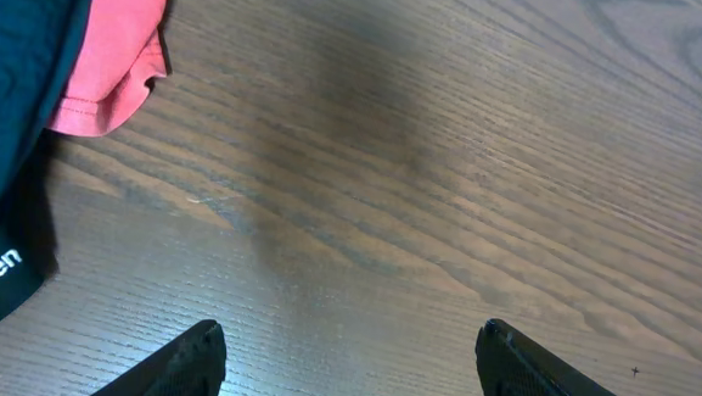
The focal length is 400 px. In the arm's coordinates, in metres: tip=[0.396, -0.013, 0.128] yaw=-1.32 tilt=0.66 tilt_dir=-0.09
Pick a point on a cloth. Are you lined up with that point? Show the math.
Cloth: at (122, 56)
Spot straight below the gripper: (292, 297)
Error right in the picture ≈ -0.093 m
Error up in the picture ≈ 0.123 m
Picture right, in the arm's axes = (cos(yaw), sin(yaw)) = (cos(-1.32), sin(-1.32)) = (0.248, -0.969)
Picture up, in the arm's axes = (-sin(yaw), cos(yaw)) = (0.969, 0.248)
Move = error right · picture right + error up · picture up = -0.093 · (0.248, -0.969) + 0.123 · (0.969, 0.248) = (0.096, 0.121) m
Target = tip + move = (0.396, -0.013) + (0.096, 0.121) = (0.492, 0.108) m
Distance to move = √(0.096² + 0.121²) = 0.154 m
Lined up (within 0.02 m)? 0.154 ≥ 0.02, so no
